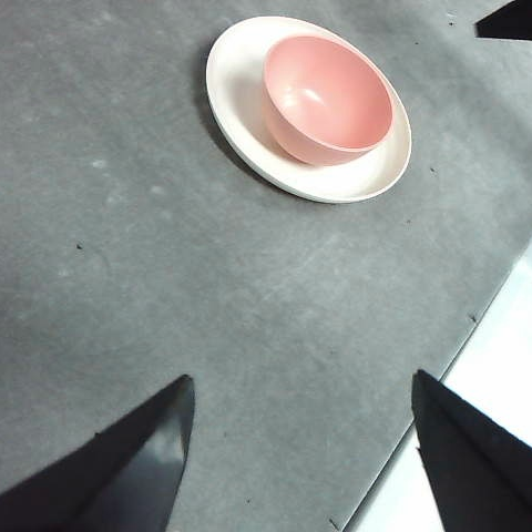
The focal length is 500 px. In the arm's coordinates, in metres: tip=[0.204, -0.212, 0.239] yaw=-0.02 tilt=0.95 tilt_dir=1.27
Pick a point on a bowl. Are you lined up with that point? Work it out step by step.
Bowl: pixel (326, 99)
Where the gripper would land if it went straight down: (176, 497)
Error right in the picture ≈ 0.092 m
Error up in the picture ≈ 0.346 m
Picture right, in the arm's axes = (cos(yaw), sin(yaw)) = (cos(-0.02), sin(-0.02)) = (1.000, -0.020)
Picture up, in the arm's axes = (-sin(yaw), cos(yaw)) = (0.020, 1.000)
Move = error right × picture right + error up × picture up = 0.092 × (1.000, -0.020) + 0.346 × (0.020, 1.000) = (0.099, 0.344) m
Target = tip + move = (0.204, -0.212) + (0.099, 0.344) = (0.303, 0.132) m
Distance to move = √(0.099² + 0.344²) = 0.358 m
Lined up (within 0.02 m)? 0.358 ≥ 0.02, so no
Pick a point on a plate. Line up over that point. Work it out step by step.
Plate: pixel (233, 90)
Where the gripper would land if it went straight down: (176, 497)
Error right in the picture ≈ 0.004 m
Error up in the picture ≈ 0.330 m
Picture right, in the arm's axes = (cos(yaw), sin(yaw)) = (cos(-0.02), sin(-0.02)) = (1.000, -0.020)
Picture up, in the arm's axes = (-sin(yaw), cos(yaw)) = (0.020, 1.000)
Move = error right × picture right + error up × picture up = 0.004 × (1.000, -0.020) + 0.330 × (0.020, 1.000) = (0.011, 0.330) m
Target = tip + move = (0.204, -0.212) + (0.011, 0.330) = (0.215, 0.118) m
Distance to move = √(0.011² + 0.330²) = 0.330 m
Lined up before moving (within 0.02 m)? 0.330 ≥ 0.02, so no
